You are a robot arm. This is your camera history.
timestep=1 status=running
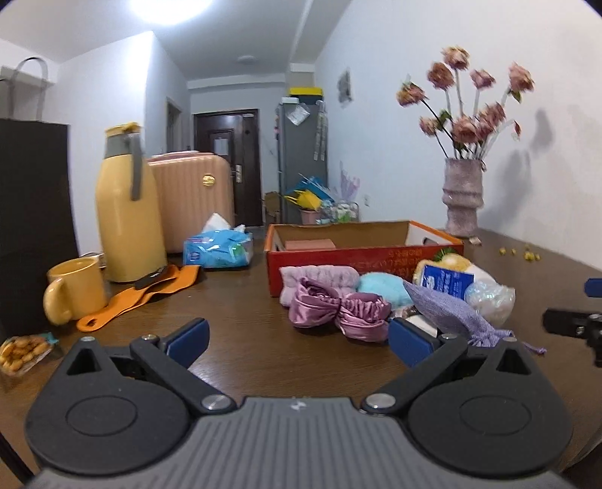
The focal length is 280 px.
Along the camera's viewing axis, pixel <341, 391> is 22.2cm out.
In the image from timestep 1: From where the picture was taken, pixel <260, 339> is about 30.9cm away.
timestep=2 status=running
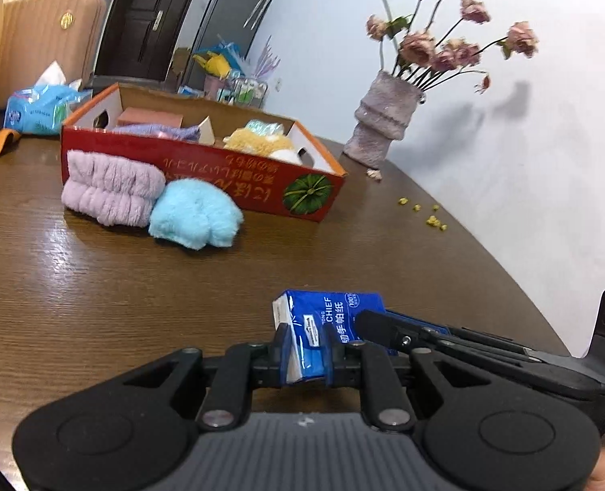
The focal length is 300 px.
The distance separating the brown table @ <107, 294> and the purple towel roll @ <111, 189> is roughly 9.4cm.
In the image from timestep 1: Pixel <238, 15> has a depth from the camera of 211.6cm.
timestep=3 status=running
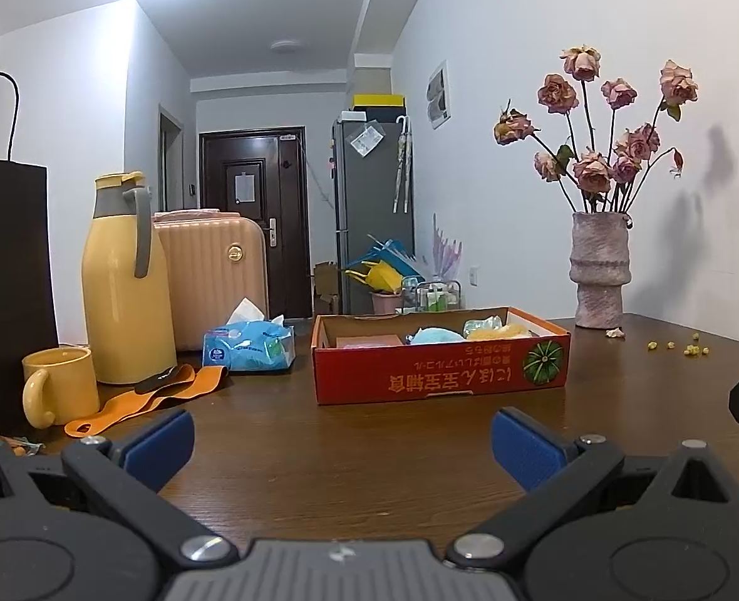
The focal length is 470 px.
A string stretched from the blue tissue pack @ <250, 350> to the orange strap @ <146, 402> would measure 18.4cm.
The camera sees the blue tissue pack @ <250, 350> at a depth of 67.0cm.
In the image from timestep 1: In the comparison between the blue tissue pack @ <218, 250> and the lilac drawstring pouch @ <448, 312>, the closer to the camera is the lilac drawstring pouch.
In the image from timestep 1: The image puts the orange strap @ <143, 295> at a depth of 40.6cm.
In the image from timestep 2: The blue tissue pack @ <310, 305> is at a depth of 16.2cm.
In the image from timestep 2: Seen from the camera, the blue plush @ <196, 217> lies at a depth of 24.5cm.
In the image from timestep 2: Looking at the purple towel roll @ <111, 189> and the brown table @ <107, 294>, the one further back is the purple towel roll.
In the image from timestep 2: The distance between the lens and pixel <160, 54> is 341.5cm.
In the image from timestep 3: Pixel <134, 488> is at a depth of 7.0cm.
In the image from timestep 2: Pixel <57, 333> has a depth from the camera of 14.3cm.
